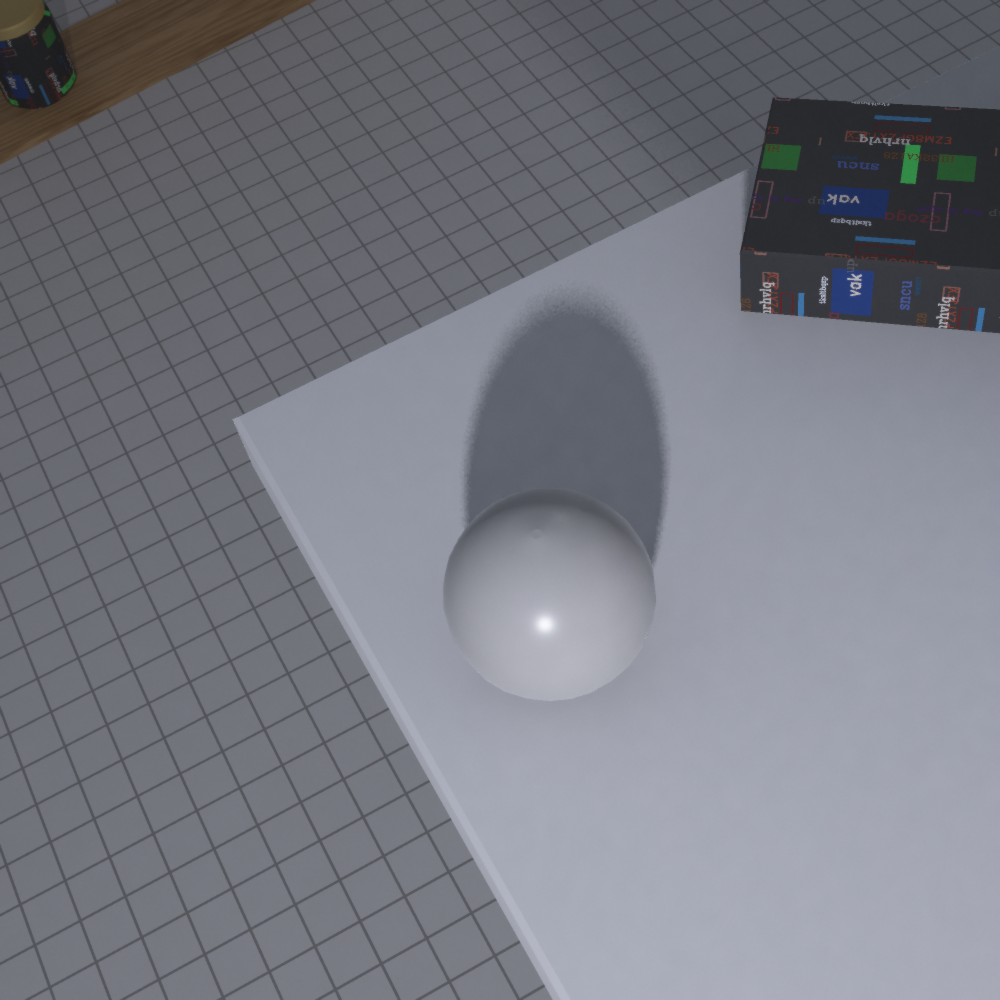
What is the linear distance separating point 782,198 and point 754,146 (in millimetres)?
1195

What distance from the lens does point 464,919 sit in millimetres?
1210

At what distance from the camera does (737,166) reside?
163.9 cm

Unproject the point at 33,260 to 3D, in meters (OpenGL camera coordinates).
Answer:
(-0.495, 0.254, -1.700)

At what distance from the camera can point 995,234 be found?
0.481m

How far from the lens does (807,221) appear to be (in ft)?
1.622

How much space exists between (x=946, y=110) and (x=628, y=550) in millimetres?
204

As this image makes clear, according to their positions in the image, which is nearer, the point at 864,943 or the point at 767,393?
the point at 864,943

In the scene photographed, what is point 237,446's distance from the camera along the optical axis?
4.960 feet

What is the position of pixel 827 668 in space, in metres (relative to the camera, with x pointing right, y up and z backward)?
(0.089, -0.046, -0.435)

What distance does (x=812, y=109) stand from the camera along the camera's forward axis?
52.3 cm

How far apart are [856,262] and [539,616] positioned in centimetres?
16.3

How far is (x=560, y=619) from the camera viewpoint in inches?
15.74

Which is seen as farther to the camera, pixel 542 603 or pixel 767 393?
pixel 767 393

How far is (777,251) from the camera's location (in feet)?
1.603

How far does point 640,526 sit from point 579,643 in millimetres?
77

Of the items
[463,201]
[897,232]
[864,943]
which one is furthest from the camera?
[463,201]

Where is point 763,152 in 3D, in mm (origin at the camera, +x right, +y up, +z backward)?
(85, 112, -514)

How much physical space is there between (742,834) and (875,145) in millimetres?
229

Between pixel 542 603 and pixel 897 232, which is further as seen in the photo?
pixel 897 232

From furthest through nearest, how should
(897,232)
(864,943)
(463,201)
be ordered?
(463,201) → (897,232) → (864,943)

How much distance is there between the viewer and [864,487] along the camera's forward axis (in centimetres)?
46.8

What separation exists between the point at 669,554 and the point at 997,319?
5.01 inches
